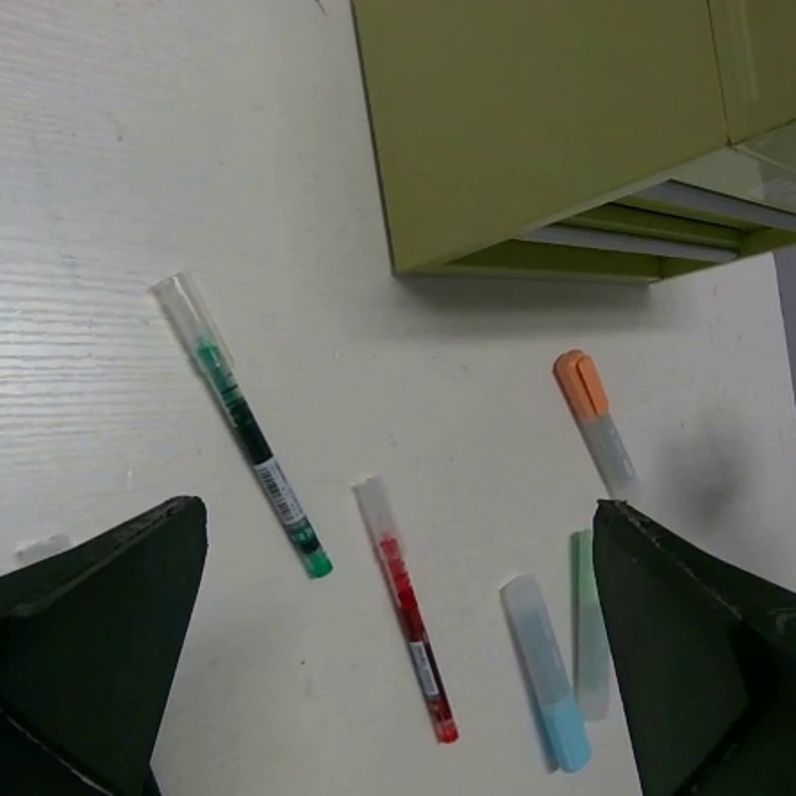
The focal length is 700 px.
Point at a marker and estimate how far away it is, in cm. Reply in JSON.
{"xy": [177, 295], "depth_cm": 27.4}
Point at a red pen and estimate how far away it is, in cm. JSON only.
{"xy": [368, 491], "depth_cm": 33.6}
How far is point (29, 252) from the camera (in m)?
0.245
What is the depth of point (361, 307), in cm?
34.7
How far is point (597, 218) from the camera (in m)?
0.349
